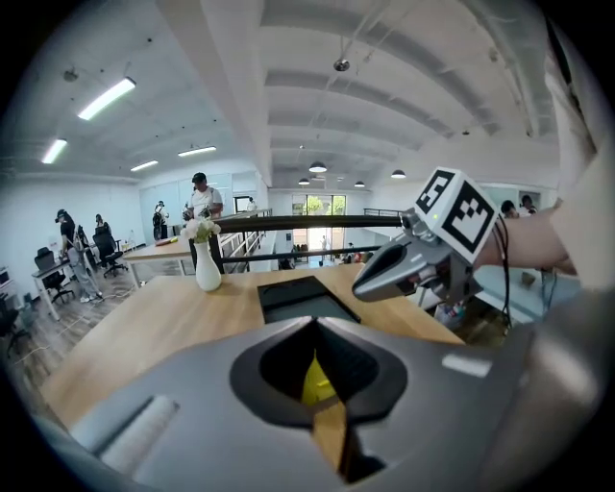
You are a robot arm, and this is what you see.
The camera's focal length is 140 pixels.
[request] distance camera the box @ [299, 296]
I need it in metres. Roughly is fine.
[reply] 0.41 metres
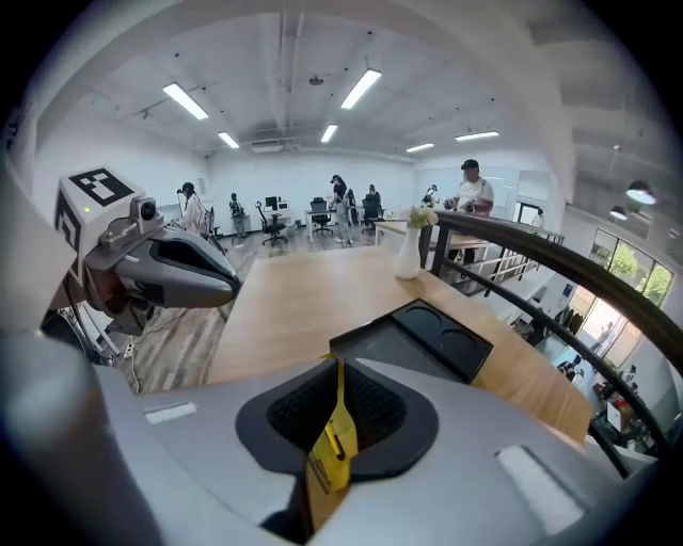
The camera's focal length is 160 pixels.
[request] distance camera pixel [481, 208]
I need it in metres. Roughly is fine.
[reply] 1.46 metres
